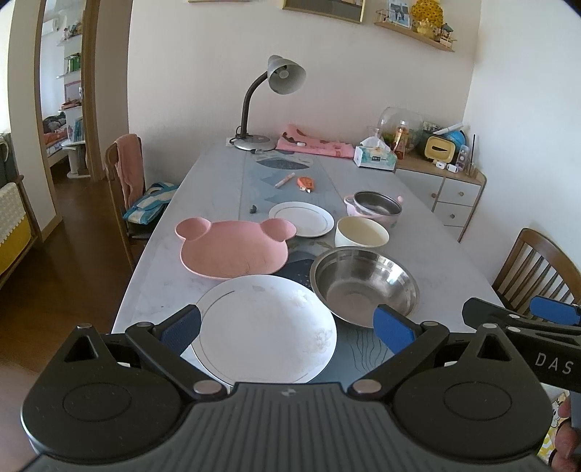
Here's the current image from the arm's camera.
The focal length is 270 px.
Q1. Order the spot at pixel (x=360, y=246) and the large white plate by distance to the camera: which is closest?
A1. The large white plate is closer to the camera.

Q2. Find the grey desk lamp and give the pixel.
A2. (x=280, y=91)

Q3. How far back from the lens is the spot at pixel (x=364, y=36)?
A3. 100.2 cm or so.

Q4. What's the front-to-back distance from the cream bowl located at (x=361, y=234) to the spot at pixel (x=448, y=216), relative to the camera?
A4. Estimated 67.9 cm.

